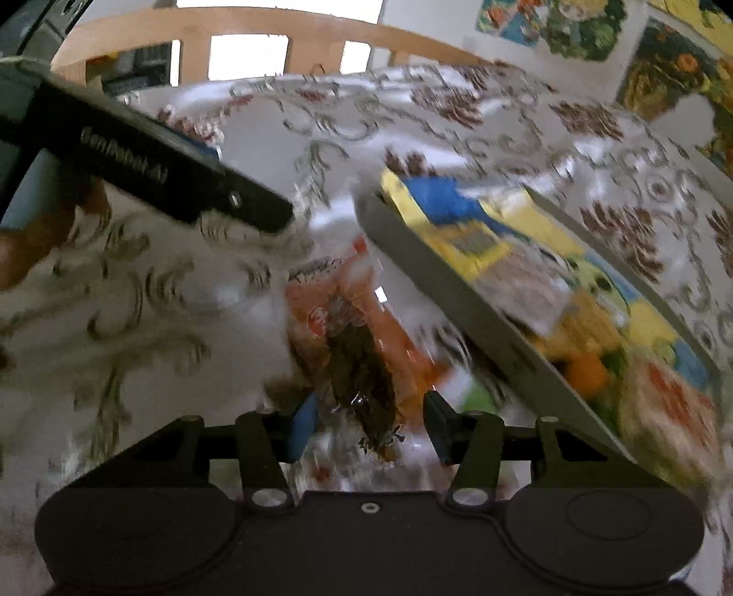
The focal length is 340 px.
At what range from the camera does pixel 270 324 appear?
185 millimetres

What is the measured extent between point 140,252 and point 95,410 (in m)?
0.106

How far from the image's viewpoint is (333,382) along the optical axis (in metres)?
0.135

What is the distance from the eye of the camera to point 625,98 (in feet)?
2.155

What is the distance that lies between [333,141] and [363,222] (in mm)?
111

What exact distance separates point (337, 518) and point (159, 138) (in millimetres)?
97

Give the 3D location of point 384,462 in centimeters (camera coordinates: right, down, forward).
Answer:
(0.7, 7.1, 15.7)

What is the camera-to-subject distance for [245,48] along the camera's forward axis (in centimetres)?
38.5

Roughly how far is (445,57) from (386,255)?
2.452ft

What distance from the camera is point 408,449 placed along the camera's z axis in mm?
159

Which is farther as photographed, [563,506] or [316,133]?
[316,133]

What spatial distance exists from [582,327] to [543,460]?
0.204 m

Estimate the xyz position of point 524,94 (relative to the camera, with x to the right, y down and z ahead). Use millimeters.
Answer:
(319, -460, 551)

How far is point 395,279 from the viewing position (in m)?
0.242

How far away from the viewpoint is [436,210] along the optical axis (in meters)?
0.303

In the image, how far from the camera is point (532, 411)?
0.195 meters

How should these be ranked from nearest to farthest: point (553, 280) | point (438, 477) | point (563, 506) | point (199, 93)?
point (563, 506)
point (438, 477)
point (553, 280)
point (199, 93)

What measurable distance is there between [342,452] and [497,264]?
0.653 feet

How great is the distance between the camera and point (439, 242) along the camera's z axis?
0.251 m

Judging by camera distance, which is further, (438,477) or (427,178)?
(427,178)

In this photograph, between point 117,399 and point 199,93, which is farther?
point 199,93

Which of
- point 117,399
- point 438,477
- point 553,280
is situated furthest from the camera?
point 553,280

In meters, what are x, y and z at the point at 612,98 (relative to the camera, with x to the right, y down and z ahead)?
(0.737, -0.665, 0.687)
